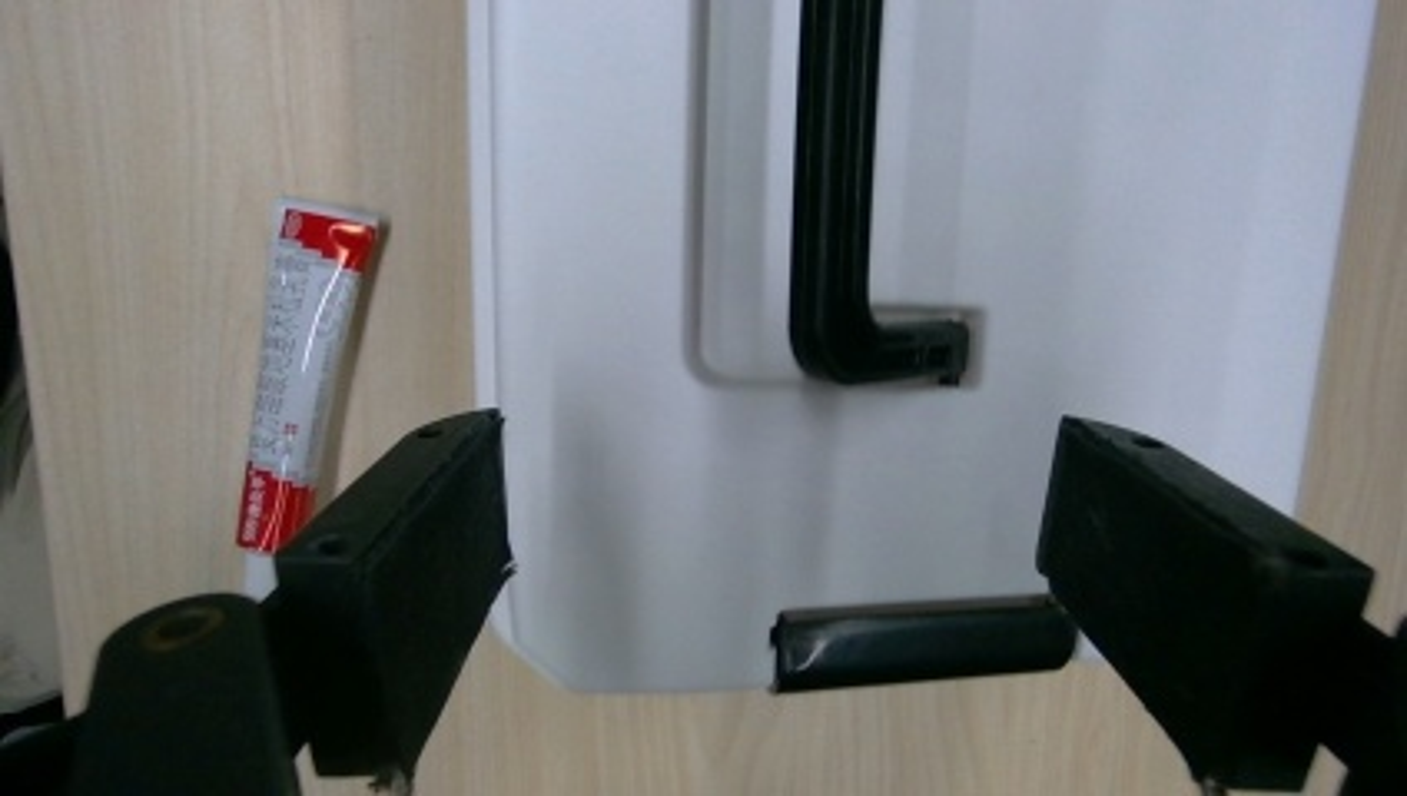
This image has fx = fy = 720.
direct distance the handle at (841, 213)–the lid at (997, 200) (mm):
38
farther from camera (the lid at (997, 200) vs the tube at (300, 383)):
tube
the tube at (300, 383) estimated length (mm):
119
